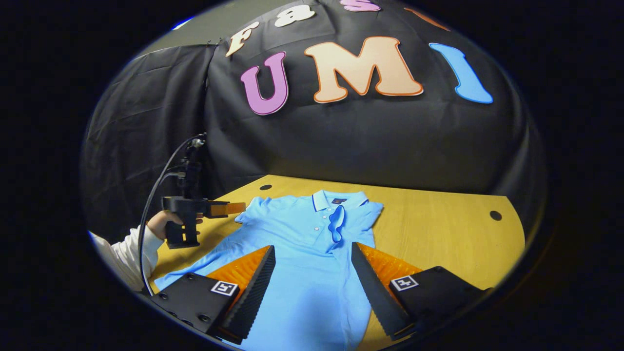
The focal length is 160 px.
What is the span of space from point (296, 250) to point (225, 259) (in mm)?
159

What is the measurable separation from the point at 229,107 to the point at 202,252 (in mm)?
768

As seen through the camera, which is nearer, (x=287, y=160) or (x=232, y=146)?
(x=287, y=160)

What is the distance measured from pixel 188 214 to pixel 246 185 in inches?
18.40

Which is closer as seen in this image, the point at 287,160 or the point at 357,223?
the point at 357,223

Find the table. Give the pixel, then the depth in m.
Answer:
(438,229), 0.249 m

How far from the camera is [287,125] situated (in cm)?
56.8

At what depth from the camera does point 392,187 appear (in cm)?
48.5

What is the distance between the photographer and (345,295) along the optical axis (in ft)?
0.550

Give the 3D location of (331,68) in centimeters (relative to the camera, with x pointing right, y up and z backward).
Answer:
(6.2, 42.4, -39.6)

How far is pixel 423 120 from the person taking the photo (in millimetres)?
335

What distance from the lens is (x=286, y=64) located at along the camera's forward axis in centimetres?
44.2

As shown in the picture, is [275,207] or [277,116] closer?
[275,207]

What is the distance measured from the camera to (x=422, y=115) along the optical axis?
0.331 meters

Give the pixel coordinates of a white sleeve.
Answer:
(122,253)

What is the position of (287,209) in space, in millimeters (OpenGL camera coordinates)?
(-73, -98, -446)

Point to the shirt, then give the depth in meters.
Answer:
(302, 272), 0.228 meters

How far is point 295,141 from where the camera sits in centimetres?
59.0

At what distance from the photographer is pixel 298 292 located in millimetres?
187

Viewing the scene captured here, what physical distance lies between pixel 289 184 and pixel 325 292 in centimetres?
49.6
